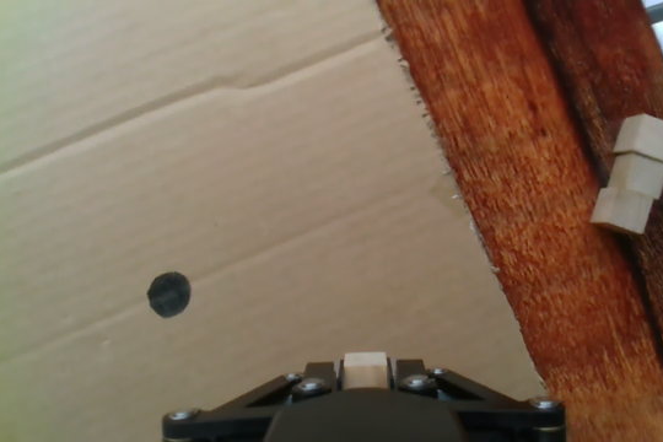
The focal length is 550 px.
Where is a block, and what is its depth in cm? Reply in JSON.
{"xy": [647, 134], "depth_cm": 28.2}
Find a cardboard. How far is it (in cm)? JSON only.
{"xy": [208, 149], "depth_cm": 27.9}
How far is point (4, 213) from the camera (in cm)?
27.4
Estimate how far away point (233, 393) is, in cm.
28.1
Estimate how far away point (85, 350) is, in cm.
27.7
